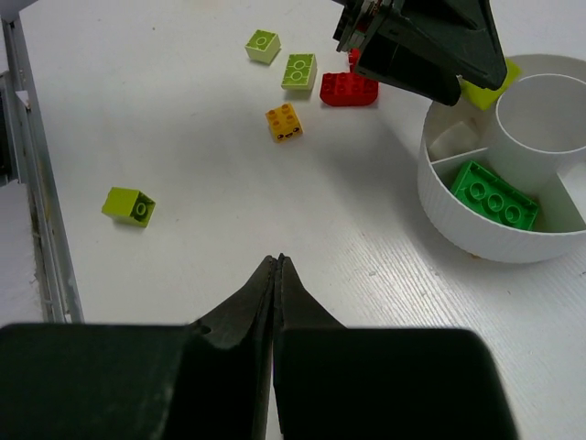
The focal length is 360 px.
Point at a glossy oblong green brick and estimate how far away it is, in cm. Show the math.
Position in the image: (302, 64)
Endpoints: (285, 71), (316, 71)
Apparent size = 316 - 285 = 31 px
Real size: about 3.6 cm
Depth = focal length * real size / apparent size = 360 * 3.6 / 31 = 41.8 cm
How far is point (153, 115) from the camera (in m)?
0.471
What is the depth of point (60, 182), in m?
0.465
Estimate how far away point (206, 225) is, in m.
0.388
